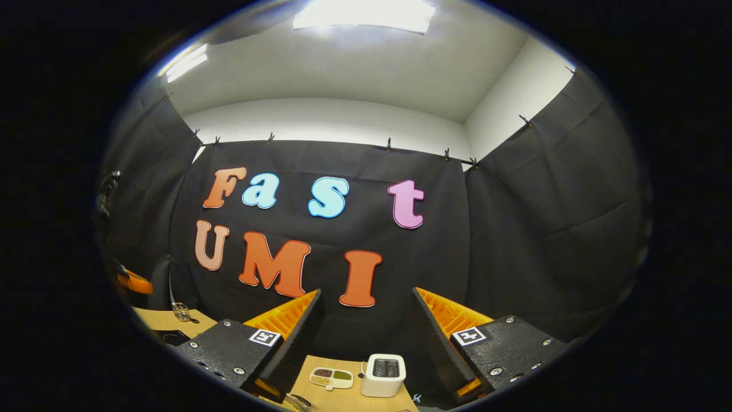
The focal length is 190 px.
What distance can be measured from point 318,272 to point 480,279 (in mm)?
833

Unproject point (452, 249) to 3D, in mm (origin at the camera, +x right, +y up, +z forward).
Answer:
(458, -236, 885)

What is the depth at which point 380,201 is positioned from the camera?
3.234ft

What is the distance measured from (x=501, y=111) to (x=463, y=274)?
1840 mm

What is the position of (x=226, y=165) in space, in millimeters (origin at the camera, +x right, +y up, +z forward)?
(-1056, 385, 1042)

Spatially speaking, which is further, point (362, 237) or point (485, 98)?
point (485, 98)

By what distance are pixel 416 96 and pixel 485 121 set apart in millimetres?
935

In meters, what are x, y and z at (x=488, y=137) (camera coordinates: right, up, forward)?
(1.361, 0.928, 1.564)

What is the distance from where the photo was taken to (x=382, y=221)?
943 millimetres

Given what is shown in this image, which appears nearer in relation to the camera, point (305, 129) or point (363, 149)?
point (363, 149)

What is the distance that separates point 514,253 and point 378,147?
108.7 cm

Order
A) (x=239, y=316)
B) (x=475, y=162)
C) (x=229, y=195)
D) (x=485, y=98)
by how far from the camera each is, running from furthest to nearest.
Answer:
1. (x=485, y=98)
2. (x=475, y=162)
3. (x=229, y=195)
4. (x=239, y=316)

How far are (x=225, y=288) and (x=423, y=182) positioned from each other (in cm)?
139.8

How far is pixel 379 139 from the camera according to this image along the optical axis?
1.91 m

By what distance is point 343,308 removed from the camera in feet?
2.50

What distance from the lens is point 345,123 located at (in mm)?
1938

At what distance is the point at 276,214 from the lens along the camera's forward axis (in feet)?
3.00

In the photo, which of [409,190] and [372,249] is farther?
[409,190]

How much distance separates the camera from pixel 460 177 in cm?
108.4

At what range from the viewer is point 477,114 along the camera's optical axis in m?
1.73

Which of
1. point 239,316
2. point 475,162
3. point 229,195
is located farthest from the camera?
point 475,162

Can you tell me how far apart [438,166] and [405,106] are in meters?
1.60

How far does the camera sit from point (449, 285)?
79.7cm
